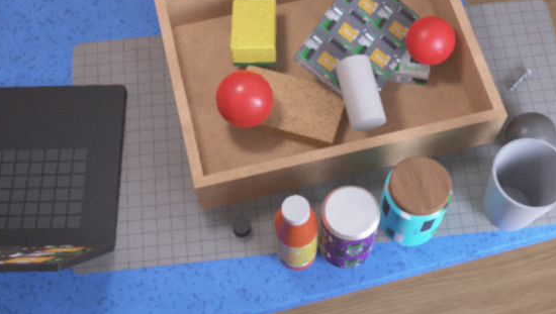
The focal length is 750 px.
> Camera distance of the sponge seen at x=254, y=32? Use a full sentence.
The z-distance from the camera to the sponge seen at x=254, y=32 is 39.9 inches.
> What depth would a depth sensor at the camera report for the can seen at x=348, y=226? Use a full sentence.
The can seen at x=348, y=226 is at a depth of 32.7 inches.
> Is the jar seen at x=414, y=200 located more distant from the camera compared to the point at x=156, y=14? Write 1 for yes and 0 for no.
0
> At what distance from the camera does the point at x=286, y=191 appear? Use a full sentence.
The point at x=286, y=191 lies at roughly 38.7 inches from the camera.
> Does the camera see the point at x=106, y=120 at a greater distance than the point at x=302, y=218? Write 1 for yes and 0 for no.
1
> Straight-line distance, the sponge seen at x=254, y=32 to the point at x=302, y=218? Use a full sentence.
The segment joining the sponge seen at x=254, y=32 and the point at x=302, y=218 has a length of 12.6 inches.
> How far from the camera would you say the point at x=3, y=128 is? Use a full sentence.
The photo places the point at x=3, y=128 at a depth of 40.2 inches.
> Report the point-to-point distance between the can seen at x=348, y=226 and the jar seen at x=414, y=200. Use a full sentence.
The estimated distance from the jar seen at x=414, y=200 to the can seen at x=348, y=226 is 3.3 inches.
